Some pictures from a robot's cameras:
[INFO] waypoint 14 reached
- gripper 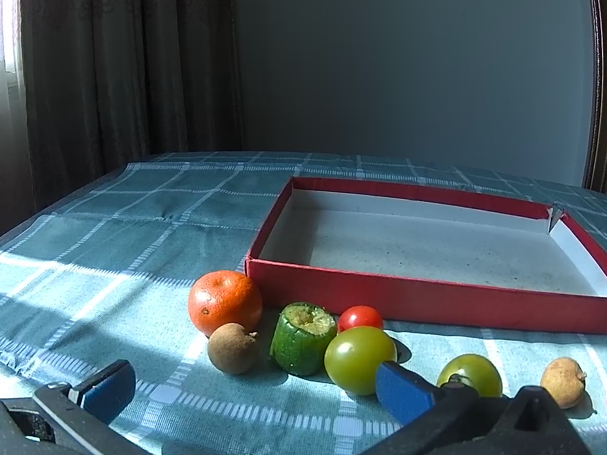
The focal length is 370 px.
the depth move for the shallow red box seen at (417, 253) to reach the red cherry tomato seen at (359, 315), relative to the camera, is closer
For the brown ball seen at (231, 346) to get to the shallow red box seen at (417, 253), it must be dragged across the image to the right.
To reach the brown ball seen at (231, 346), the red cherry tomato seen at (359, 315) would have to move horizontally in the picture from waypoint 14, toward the left.
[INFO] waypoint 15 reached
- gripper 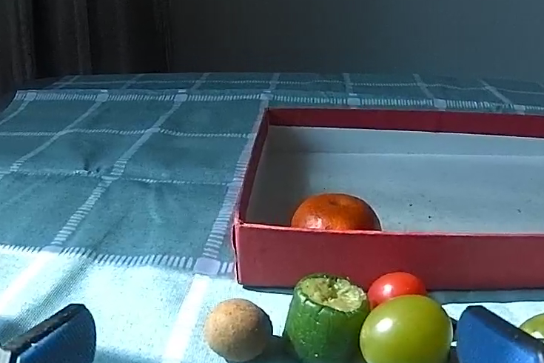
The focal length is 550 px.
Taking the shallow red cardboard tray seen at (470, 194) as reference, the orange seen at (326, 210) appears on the left side in the photo.
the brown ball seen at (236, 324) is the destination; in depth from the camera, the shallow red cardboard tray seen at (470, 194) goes closer
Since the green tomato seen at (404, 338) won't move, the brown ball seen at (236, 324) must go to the right in the image to meet it.
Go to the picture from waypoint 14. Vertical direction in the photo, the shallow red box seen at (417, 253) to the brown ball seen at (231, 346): down.
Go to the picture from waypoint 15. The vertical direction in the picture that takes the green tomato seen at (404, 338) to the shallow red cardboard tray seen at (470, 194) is up.
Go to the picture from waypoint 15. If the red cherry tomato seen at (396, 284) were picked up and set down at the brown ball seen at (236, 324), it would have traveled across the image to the left.
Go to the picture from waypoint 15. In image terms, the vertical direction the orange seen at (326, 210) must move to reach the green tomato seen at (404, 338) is down.
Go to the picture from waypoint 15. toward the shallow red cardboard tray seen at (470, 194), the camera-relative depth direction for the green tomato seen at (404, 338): farther
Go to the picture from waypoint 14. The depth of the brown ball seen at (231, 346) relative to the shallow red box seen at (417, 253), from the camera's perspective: closer.
